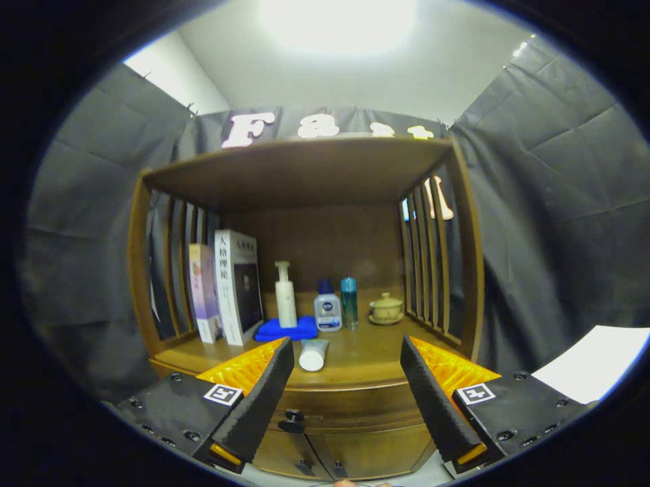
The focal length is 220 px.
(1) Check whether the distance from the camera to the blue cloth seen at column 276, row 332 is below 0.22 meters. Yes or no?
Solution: no
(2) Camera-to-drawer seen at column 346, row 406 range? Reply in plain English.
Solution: Close to 0.224 meters.
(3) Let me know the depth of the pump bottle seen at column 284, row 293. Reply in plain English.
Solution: It's about 0.501 meters away.
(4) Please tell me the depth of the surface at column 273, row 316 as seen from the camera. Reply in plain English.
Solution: 0.587 meters, roughly.
